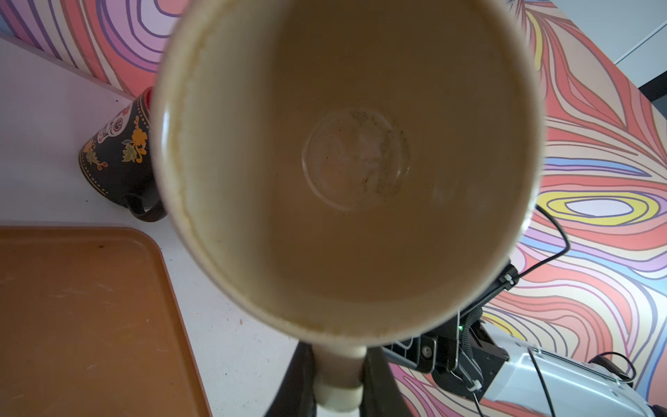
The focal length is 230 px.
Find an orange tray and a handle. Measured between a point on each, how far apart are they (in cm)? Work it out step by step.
Orange tray: at (96, 352), depth ≈ 20.4 cm
Handle: at (339, 361), depth ≈ 7.0 cm
Difference in the image plane ≈ 22.5 cm
Depth difference = 20.4 − 7.0 = 13.4 cm
Straight-line distance = √(difference in the image plane² + depth difference²) = √(22.5² + 13.4²) = 26.2 cm
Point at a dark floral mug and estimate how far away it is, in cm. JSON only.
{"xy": [114, 157], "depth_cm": 25.4}
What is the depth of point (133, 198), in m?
0.274
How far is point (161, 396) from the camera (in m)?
0.230
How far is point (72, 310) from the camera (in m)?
0.204
